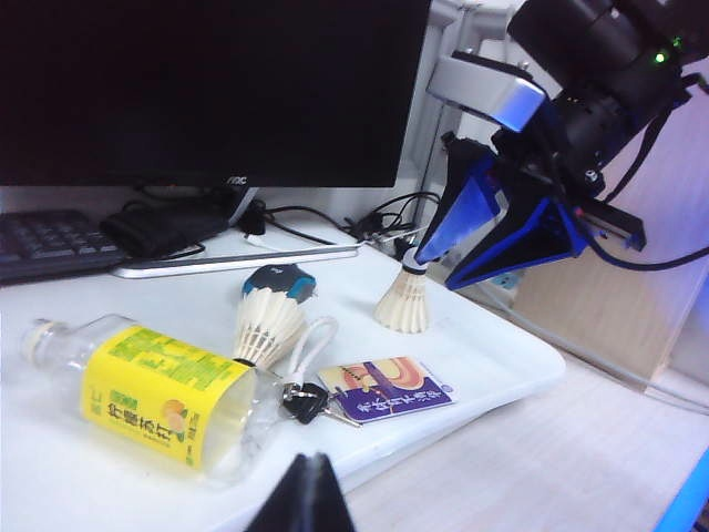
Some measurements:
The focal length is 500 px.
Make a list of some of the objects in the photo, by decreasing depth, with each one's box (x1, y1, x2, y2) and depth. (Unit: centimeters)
black pouch: [100, 201, 228, 258], 53.9 cm
black key: [12, 227, 35, 239], 48.3 cm
black key: [43, 237, 70, 249], 47.7 cm
black keyboard: [0, 211, 126, 285], 46.2 cm
black key: [21, 239, 42, 256], 46.0 cm
black computer monitor: [0, 0, 429, 186], 45.9 cm
black key: [31, 248, 74, 258], 45.4 cm
black key: [0, 234, 14, 254], 45.0 cm
black key: [0, 250, 21, 264], 43.5 cm
purple card: [318, 357, 453, 422], 40.7 cm
plastic bottle: [23, 315, 281, 483], 28.1 cm

